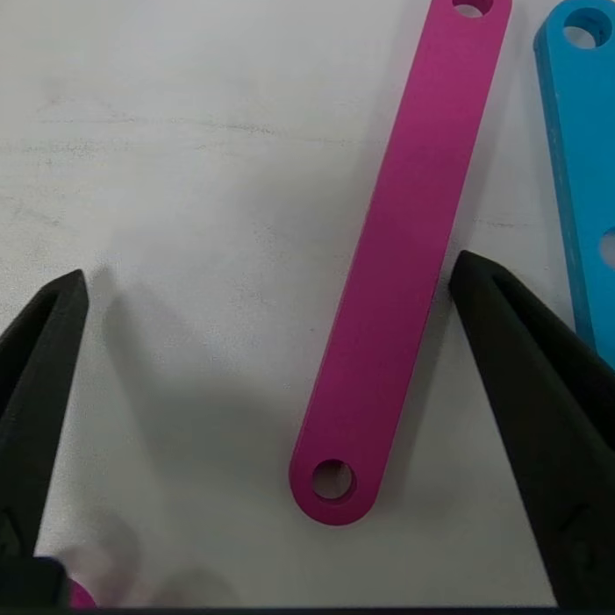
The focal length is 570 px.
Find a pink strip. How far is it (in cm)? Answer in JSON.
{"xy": [358, 396], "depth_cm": 11.4}
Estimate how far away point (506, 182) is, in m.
0.128
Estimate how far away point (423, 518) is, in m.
0.117
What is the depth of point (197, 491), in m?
0.123
